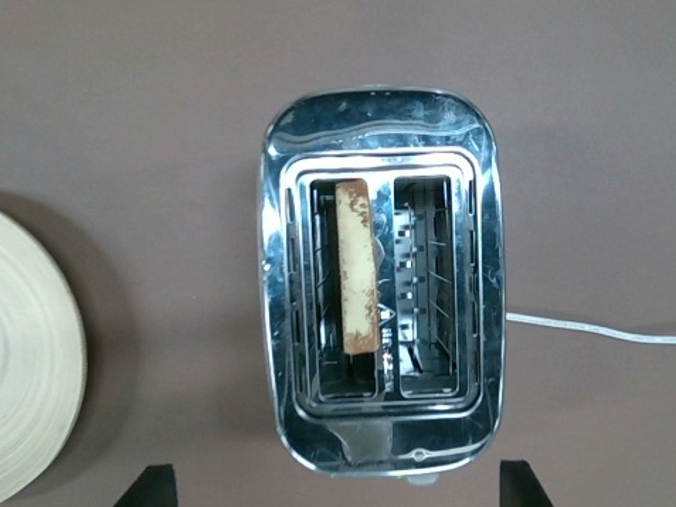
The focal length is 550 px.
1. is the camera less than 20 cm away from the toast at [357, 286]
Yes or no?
No
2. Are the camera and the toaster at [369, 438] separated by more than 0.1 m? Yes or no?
Yes
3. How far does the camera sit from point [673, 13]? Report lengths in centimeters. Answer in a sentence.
The distance from the camera to point [673, 13] is 49.7 cm.
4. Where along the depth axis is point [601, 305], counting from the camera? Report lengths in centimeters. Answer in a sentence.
Measured from the camera, point [601, 305] is 51.4 cm away.
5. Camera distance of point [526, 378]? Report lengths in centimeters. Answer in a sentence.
From the lens, point [526, 378] is about 52.1 cm away.
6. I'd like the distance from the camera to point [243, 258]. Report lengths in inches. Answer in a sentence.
Measured from the camera, point [243, 258] is 20.8 in away.
